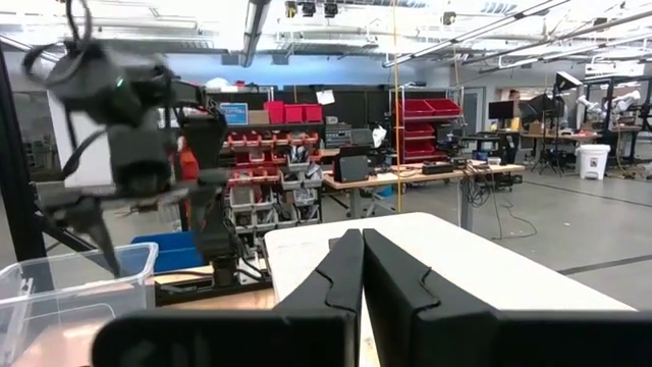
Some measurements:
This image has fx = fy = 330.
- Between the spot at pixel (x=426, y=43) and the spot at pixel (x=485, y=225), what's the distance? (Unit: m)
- Somewhere around 3.412 meters.
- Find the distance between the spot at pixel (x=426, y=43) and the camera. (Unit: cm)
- About 556.7 centimeters.
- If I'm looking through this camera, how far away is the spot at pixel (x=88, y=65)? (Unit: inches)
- I'd estimate 13.3 inches.
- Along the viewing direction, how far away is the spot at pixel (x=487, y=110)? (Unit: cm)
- That's 582.0 centimeters.
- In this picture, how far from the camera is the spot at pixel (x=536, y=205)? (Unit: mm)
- 4411 millimeters, roughly.
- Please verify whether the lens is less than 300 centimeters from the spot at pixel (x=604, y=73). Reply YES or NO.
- NO
